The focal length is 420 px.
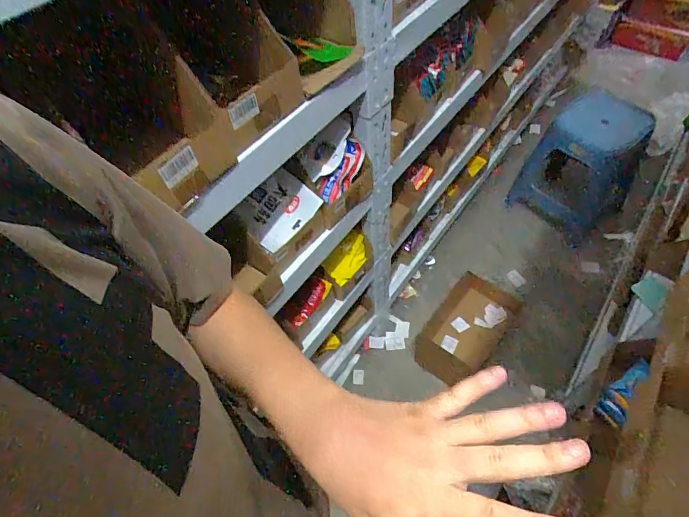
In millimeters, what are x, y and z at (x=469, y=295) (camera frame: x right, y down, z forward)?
(524, 154, 1755)

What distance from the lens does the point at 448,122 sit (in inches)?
48.54

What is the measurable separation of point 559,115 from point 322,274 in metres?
1.379

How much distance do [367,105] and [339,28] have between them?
0.144 metres

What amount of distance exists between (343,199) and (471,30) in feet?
1.781

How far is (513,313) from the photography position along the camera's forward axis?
1.718 metres

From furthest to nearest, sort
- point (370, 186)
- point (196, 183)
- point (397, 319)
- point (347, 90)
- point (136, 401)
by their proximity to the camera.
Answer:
1. point (397, 319)
2. point (370, 186)
3. point (347, 90)
4. point (196, 183)
5. point (136, 401)

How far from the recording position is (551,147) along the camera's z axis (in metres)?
1.837

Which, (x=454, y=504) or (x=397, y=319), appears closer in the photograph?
(x=454, y=504)

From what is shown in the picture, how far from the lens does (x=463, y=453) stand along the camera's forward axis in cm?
28.0

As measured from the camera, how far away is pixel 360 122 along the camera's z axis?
2.807 feet

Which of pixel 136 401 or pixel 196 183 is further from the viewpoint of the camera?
pixel 196 183

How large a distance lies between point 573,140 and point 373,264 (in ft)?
3.785

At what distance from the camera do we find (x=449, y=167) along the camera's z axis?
1.431 meters

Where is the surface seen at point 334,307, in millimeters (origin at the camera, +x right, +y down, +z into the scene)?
(-29, 137, 1173)

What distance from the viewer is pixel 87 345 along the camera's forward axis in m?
0.236

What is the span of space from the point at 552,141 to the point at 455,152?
724mm

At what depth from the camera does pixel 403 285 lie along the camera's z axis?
5.734ft

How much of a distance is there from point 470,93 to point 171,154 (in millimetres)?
1030

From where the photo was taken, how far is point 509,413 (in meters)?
0.281

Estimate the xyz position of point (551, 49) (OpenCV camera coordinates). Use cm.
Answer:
(87.3, -88.3, 176.8)

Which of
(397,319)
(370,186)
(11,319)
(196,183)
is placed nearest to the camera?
(11,319)

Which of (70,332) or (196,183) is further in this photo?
(196,183)
